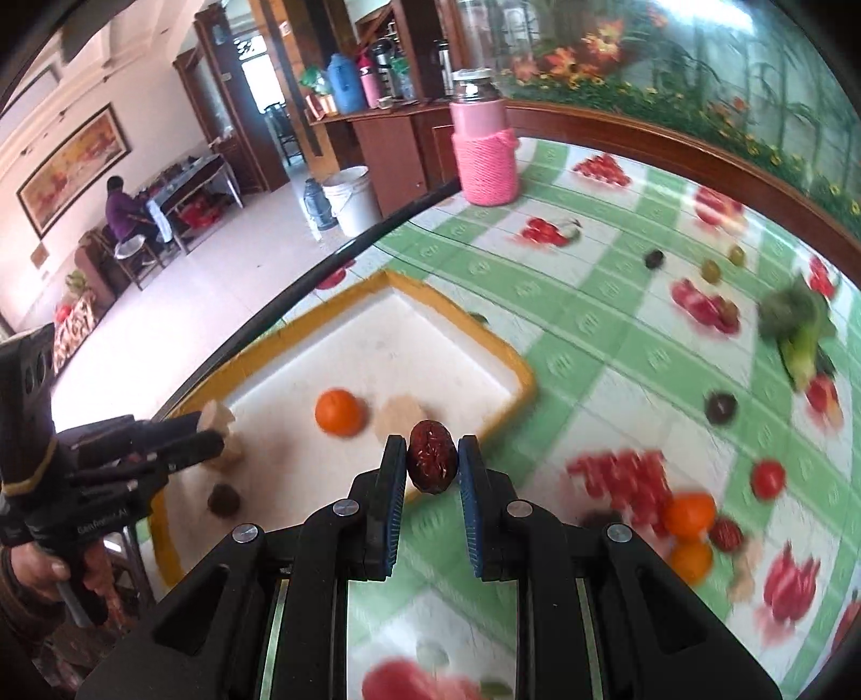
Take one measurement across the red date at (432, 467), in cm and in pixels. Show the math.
Physical span ≈ 2.9 cm
Endpoints: (432, 419), (432, 494)
Span in pixels = 494 - 419 = 75 px
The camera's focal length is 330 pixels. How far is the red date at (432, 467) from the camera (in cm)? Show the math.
Distance = focal length × physical span / span in pixels = 330 × 2.9 / 75 = 12.8 cm
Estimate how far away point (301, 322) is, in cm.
28.1
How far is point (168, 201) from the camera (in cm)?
220.4
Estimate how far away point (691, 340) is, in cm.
22.3
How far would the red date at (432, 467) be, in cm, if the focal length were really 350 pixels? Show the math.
Distance = focal length × physical span / span in pixels = 350 × 2.9 / 75 = 13.5 cm
